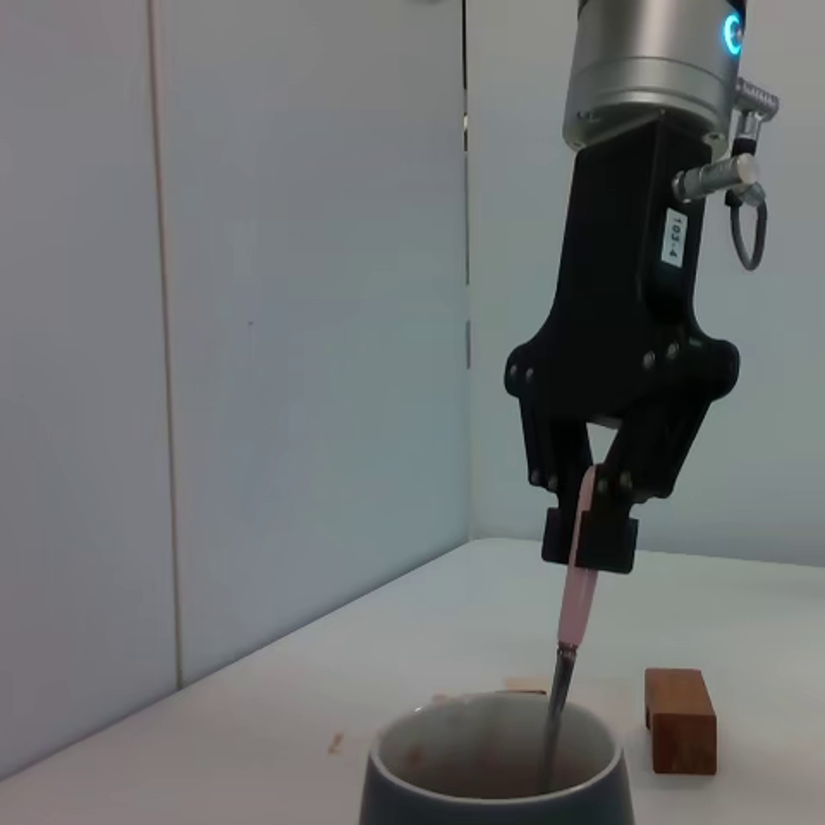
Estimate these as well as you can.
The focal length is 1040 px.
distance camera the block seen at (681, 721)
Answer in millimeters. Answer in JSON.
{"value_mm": 492}
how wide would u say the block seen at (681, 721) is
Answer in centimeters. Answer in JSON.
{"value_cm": 3.3}
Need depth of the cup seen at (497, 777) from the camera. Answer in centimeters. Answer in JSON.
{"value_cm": 36.0}
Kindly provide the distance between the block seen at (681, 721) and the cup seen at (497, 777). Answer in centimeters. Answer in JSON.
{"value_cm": 15.8}
